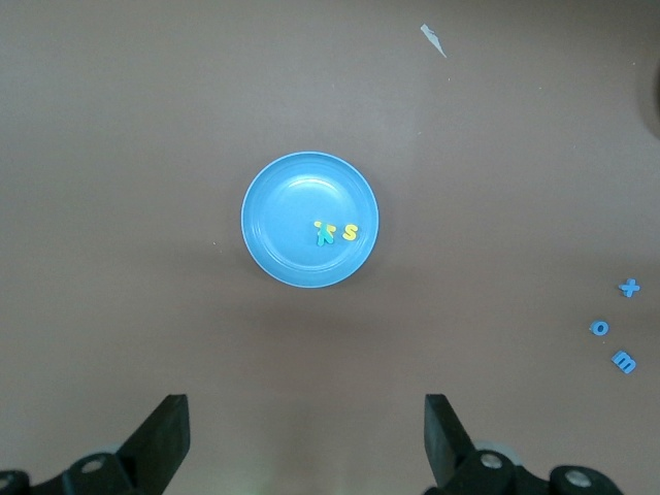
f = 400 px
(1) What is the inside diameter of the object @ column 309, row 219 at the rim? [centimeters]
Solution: ~18cm.
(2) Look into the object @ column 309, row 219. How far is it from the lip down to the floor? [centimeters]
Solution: ~2cm.
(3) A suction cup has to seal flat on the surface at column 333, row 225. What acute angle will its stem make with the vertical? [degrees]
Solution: ~8°.
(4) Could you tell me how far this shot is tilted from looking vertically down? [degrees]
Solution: ~10°.
